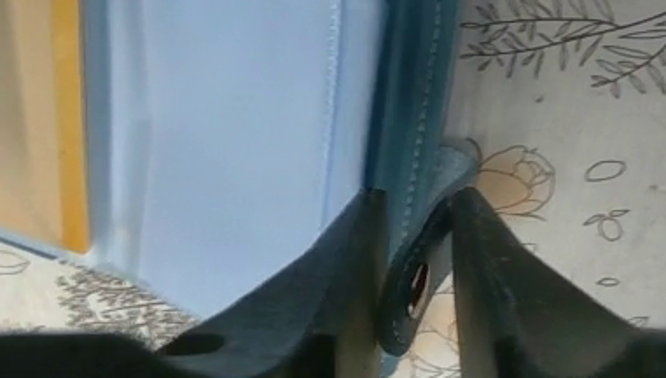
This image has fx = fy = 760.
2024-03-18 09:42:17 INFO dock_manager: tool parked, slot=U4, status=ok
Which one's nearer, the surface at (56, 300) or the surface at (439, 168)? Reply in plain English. Between the surface at (439, 168) and the surface at (56, 300), the nearer to the camera turns out to be the surface at (439, 168).
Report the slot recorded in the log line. The recorded slot is U4.
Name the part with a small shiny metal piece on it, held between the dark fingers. A strap with a snap fastener
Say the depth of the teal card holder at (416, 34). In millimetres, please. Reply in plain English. The camera's distance to the teal card holder at (416, 34) comes out to 148 millimeters.
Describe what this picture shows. A gripper's dark fingers are closed around the strap of a blue-teal stitched case lying open on a cloth or surface printed with flowers and leaves.
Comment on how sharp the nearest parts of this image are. The dark shapes along the bottom edge, closest to the camera, are blurry.
